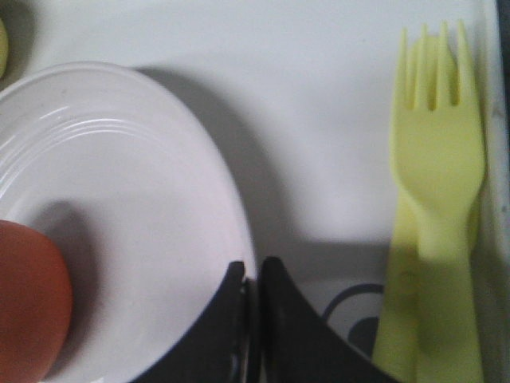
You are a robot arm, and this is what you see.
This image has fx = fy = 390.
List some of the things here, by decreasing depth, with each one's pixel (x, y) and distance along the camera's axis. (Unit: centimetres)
1. yellow plastic fork: [437, 155], 10.9 cm
2. yellow plastic fork: [395, 348], 10.6 cm

